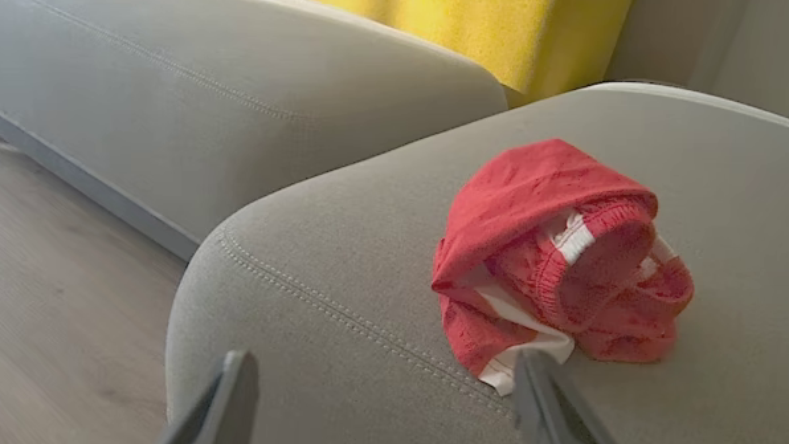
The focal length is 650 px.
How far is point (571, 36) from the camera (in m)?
1.104
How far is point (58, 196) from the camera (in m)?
1.170
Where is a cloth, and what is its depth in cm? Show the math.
Position in the image: (556, 276)
Edge pixels: (433, 288), (658, 238)
Span in the image = √((658 - 433)² + (288 - 238)²) = 230 px
Real span ≈ 13.9 cm
Distance from the camera = focal length · real span / span in the image = 650 · 13.9 / 230 = 39.3 cm
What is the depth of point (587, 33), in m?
1.118
